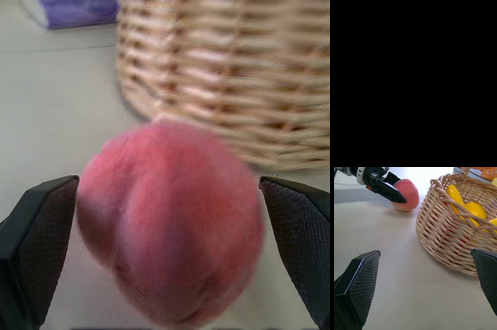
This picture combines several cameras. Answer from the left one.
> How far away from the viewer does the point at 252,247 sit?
3.2 inches
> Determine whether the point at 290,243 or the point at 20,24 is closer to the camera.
the point at 290,243
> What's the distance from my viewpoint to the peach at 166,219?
2.9 inches
